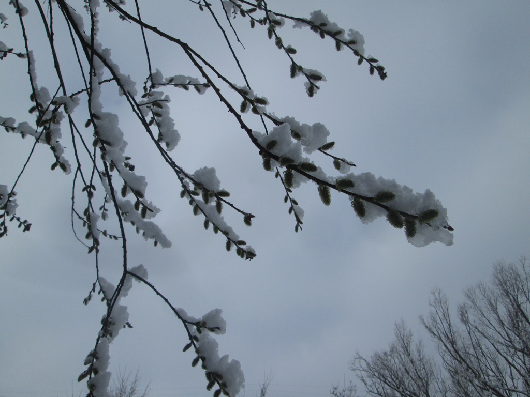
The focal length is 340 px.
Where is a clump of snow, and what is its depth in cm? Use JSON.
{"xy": [403, 205], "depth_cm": 34.5}
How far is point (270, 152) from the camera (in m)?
0.396
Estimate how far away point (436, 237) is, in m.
0.345
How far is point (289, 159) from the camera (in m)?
0.374
